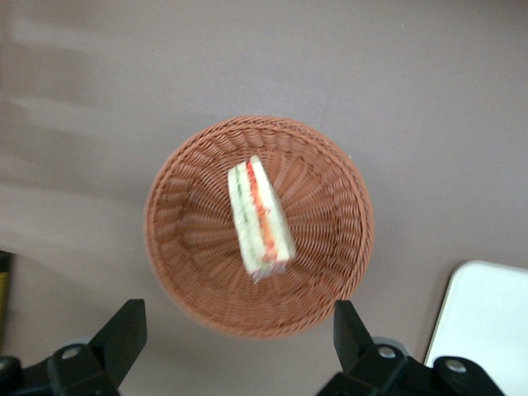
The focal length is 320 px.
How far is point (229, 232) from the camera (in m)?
0.45
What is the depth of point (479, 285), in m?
0.47
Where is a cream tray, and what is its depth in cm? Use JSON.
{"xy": [486, 322], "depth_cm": 48.0}
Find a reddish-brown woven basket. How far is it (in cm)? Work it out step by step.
Location: (173, 272)
Endpoints: (145, 227), (373, 227)
Size in the image = 373 − 145 = 228 px
Actual size ≈ 28.9 cm
Distance from the camera = focal length × actual size / size in the image = 320 × 28.9 / 228 = 40.6 cm
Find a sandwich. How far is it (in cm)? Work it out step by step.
Location: (260, 217)
Endpoints: (235, 226), (281, 208)
Size in the image = √((281 − 235)² + (226 − 208)²) = 49 px
Actual size ≈ 5.7 cm
Distance from the camera = focal length × actual size / size in the image = 320 × 5.7 / 49 = 37.2 cm
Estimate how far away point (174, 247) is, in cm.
44.1
